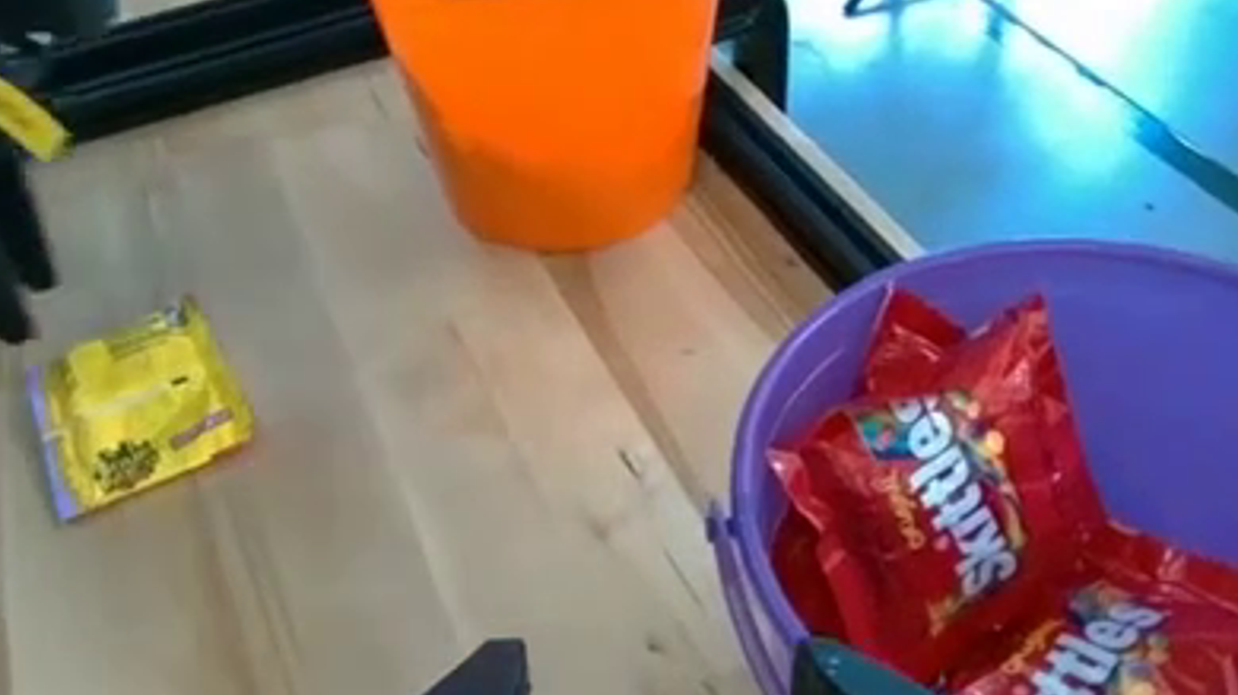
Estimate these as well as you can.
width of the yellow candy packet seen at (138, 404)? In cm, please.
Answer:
About 7.2 centimetres across.
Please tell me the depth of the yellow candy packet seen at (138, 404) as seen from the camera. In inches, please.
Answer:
Looks like 15.0 inches.
